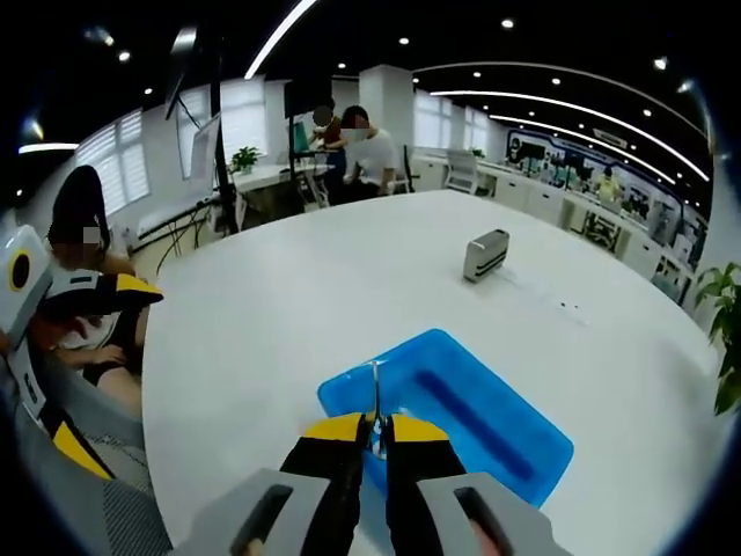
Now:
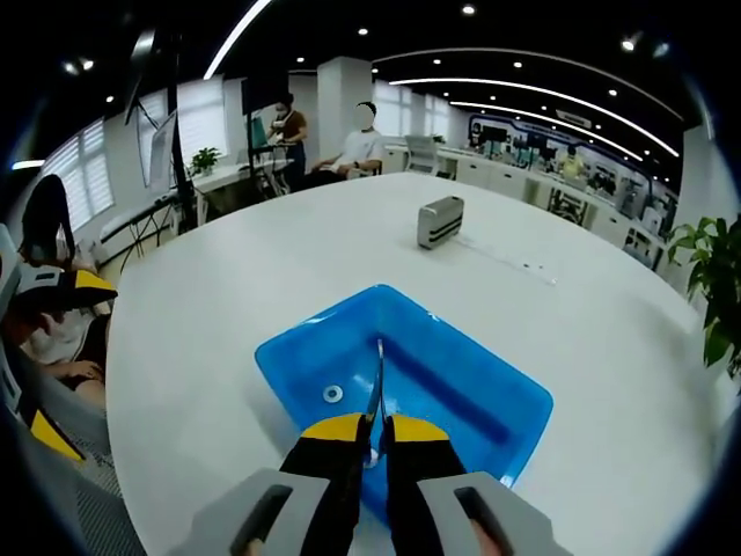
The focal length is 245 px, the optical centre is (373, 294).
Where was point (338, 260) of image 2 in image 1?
[387, 288]
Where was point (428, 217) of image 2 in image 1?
[476, 251]
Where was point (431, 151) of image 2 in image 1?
[470, 165]
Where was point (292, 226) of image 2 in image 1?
[339, 244]
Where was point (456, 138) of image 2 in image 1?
[495, 152]
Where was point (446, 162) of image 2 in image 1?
[485, 178]
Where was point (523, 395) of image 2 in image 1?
[551, 443]
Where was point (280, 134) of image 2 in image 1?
[322, 140]
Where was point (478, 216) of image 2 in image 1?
[522, 249]
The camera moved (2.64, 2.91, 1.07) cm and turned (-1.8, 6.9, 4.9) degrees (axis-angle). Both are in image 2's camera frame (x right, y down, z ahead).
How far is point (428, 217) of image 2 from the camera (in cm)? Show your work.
Same point in image 1: (476, 251)
Lens distortion: too large to triangulate
Depth by eye: about 34.8 cm
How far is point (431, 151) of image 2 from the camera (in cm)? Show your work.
Same point in image 1: (470, 165)
Lens distortion: too large to triangulate
Depth by eye: about 227.7 cm
